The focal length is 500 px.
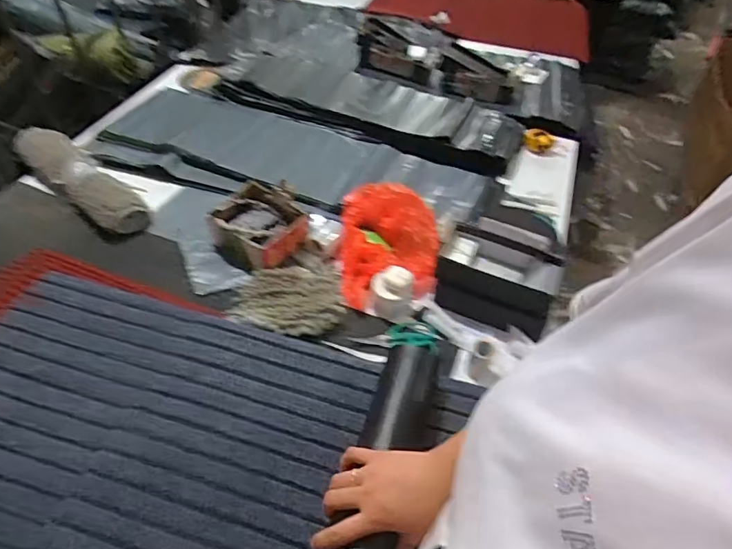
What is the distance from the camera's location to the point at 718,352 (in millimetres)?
226

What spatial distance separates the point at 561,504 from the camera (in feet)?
0.801

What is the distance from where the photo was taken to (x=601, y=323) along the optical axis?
0.298 m

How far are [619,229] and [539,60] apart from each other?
0.959m

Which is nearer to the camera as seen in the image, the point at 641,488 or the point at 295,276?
the point at 641,488

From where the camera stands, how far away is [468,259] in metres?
0.891

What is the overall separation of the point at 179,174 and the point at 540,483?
1.064m

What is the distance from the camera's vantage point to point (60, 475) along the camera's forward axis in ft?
2.139

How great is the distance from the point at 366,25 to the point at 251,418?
46.43 inches

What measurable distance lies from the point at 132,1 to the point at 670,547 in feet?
7.134

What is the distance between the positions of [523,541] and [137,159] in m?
1.143

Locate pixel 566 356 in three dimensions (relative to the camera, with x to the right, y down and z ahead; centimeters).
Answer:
(12.6, 5.1, 31.3)

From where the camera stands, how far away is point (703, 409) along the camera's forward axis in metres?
0.215

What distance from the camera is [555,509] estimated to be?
24.8cm

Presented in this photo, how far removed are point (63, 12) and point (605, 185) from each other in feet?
7.534

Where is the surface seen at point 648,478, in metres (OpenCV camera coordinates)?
(0.123, 0.089, 0.214)

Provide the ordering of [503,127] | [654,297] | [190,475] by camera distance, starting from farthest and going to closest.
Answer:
[503,127], [190,475], [654,297]

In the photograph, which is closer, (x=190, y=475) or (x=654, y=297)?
(x=654, y=297)

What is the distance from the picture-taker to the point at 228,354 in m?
0.775

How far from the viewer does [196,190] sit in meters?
1.112

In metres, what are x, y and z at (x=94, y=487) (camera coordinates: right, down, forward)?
(-0.337, 0.265, 0.640)

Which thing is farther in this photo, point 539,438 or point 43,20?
point 43,20

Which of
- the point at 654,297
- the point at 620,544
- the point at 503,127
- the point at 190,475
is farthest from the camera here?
the point at 503,127
